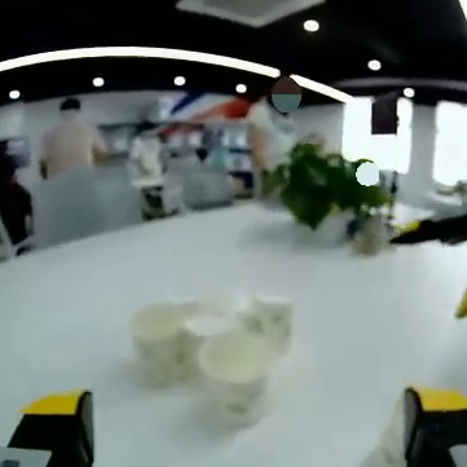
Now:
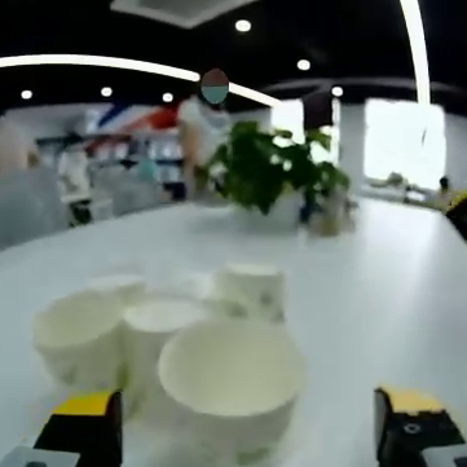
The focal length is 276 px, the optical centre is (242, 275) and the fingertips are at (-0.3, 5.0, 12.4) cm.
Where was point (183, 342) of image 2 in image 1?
[213, 345]
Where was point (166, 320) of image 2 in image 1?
[204, 327]
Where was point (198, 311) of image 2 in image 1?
[227, 324]
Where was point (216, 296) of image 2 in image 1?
[247, 311]
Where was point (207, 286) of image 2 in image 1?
[243, 301]
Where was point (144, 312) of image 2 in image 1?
[189, 321]
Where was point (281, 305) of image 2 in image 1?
[292, 323]
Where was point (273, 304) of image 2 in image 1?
[285, 322]
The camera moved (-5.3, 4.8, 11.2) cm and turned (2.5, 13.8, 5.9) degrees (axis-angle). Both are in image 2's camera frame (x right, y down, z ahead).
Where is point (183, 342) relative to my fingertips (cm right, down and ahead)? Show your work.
Same point in image 1: (213, 345)
Lens distortion: too large to triangulate
Depth by eye ≈ 14.3 cm
Right of the camera ≈ -3.2 cm
Down from the camera ≈ 3.6 cm
From the fingertips = (right, down, depth) − fingertips = (-3.2, 3.6, 14.3) − (-0.3, 5.0, 12.4) = (-2.9, -1.4, 1.9) cm
Between the fingers? no
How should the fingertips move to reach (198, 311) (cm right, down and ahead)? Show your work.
Same point in image 1: (227, 324)
Lens distortion: small
Corrected for the turn = (227, 324) rotated by (-2.5, -13.8, -5.9) degrees = (164, 344)
Parallax in x = 164 − 198 = -34 px
Pixels from centre = 164 − 242 = -78 px
Depth = (focal length × move right − pixels from centre × move ahead) ÷ parallax = (276 × (-5.3) − (-78) × 11.2) ÷ (-34) = (-1462.8 − (-873.6)) ÷ (-34) = -589.2 ÷ (-34) = 17.3 cm
Right of the camera = (x − centre x) × depth ÷ focal length = (198 − 242) × 17.3 ÷ 276 = -2.8 cm
Down from the camera = (y − centre y) × depth ÷ focal length = (311 − 275) × 17.3 ÷ 276 = 2.3 cm
From the fingertips = (right, down, depth) − fingertips = (-2.8, 2.3, 17.3) − (-0.3, 5.0, 12.4) = (-2.5, -2.7, 4.9) cm
Between the fingers? no
